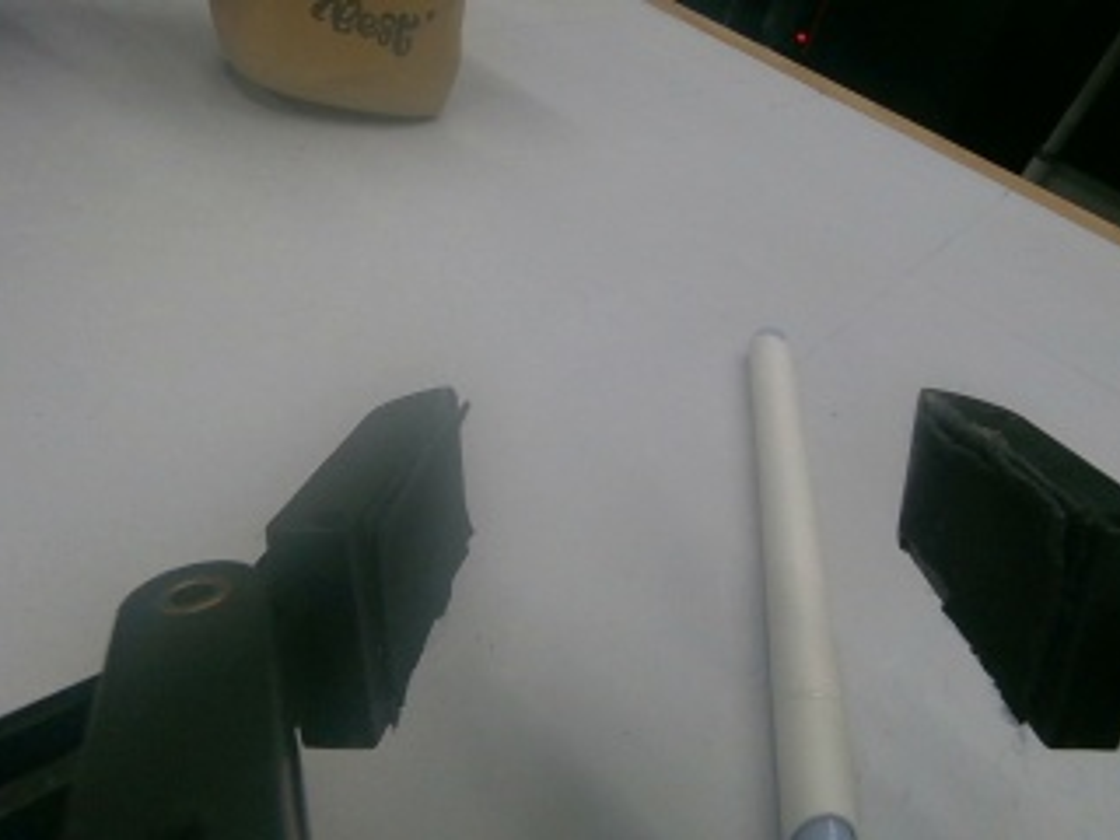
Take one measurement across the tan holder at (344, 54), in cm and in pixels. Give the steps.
Real span ~ 7.6 cm
Edges: (225, 59), (460, 59)
Apparent span = 460 - 225 = 235 px
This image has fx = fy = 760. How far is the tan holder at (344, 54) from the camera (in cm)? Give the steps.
Distance = focal length * real span / apparent span = 760 * 7.6 / 235 = 24.6 cm
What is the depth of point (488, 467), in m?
0.173
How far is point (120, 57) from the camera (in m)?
0.267
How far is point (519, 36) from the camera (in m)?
0.384
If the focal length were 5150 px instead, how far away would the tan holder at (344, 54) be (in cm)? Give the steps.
Distance = focal length * real span / apparent span = 5150 * 7.6 / 235 = 166.6 cm
